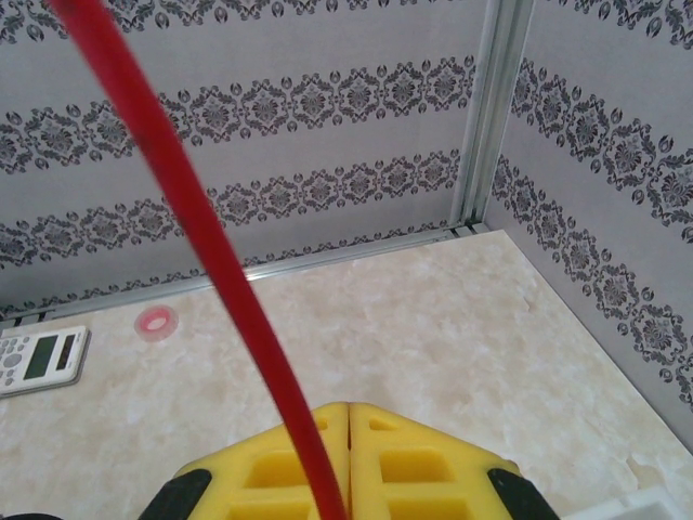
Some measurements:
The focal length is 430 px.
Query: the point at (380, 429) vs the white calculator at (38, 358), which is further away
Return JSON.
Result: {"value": "white calculator at (38, 358)"}
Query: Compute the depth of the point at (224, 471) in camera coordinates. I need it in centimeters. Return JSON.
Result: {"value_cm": 6}
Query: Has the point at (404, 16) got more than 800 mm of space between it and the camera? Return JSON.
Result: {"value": false}
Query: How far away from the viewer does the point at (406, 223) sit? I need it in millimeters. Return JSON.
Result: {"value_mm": 711}
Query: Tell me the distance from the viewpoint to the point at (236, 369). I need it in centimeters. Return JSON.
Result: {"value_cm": 49}
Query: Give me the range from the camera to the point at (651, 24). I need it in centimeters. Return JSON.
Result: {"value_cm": 36}
